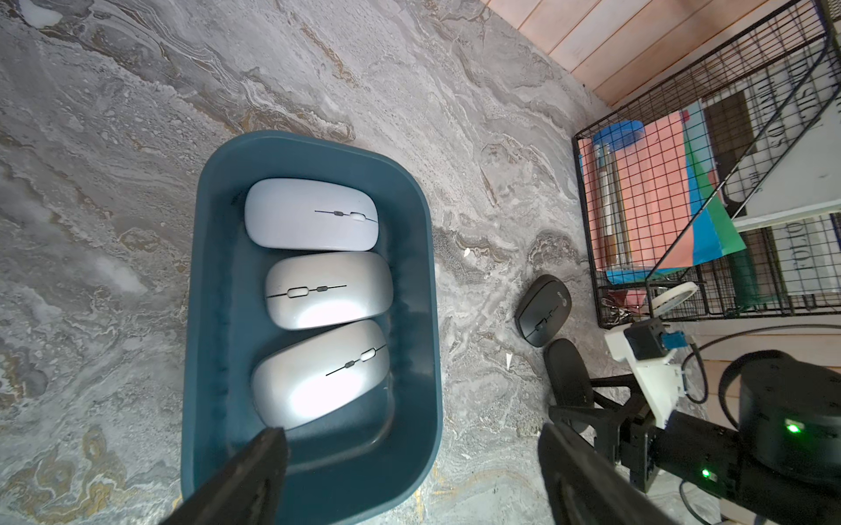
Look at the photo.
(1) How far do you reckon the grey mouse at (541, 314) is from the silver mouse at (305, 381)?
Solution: 27.5 cm.
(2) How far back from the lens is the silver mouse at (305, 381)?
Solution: 22.4 cm.
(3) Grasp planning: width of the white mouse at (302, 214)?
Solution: 5.6 cm.
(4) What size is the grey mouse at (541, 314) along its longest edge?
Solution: 8.5 cm.
